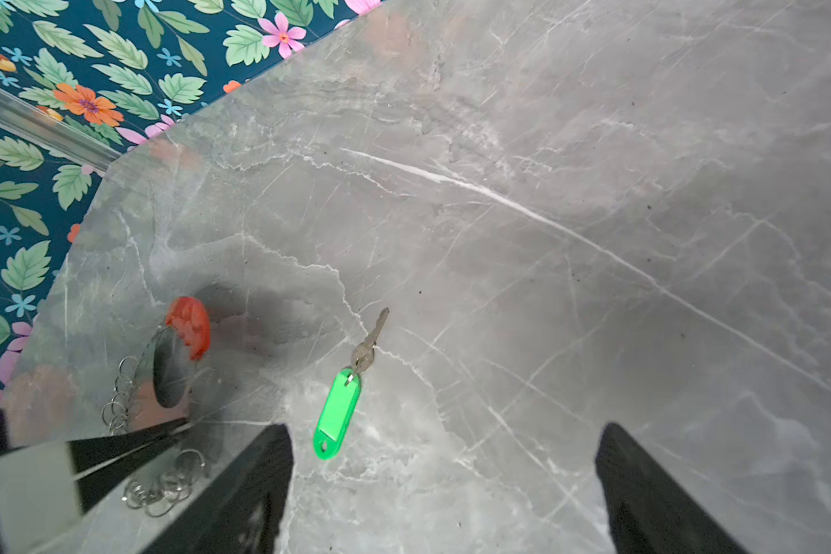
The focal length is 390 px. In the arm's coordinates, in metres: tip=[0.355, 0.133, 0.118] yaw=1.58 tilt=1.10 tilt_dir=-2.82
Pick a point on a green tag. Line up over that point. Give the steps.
Green tag: pixel (337, 413)
Going straight down, the gripper lands at: (557, 455)
Offset right in the image ~ -0.129 m
Offset up in the image ~ 0.022 m
Image right, in the arm's axes = (cos(yaw), sin(yaw)) = (cos(1.58), sin(1.58)) = (-0.009, 1.000)
Image up, in the arm's axes = (-sin(yaw), cos(yaw)) = (-1.000, -0.009)
Move = offset right * image right + offset up * image up = -0.129 * (-0.009, 1.000) + 0.022 * (-1.000, -0.009) = (-0.021, -0.129) m
New position = tip + move = (0.355, 0.133) + (-0.021, -0.129) = (0.334, 0.004) m
Distance to move = sqrt((-0.021)**2 + (-0.129)**2) = 0.131 m
Already lined up (within 0.02 m)? 0.131 >= 0.02, so no
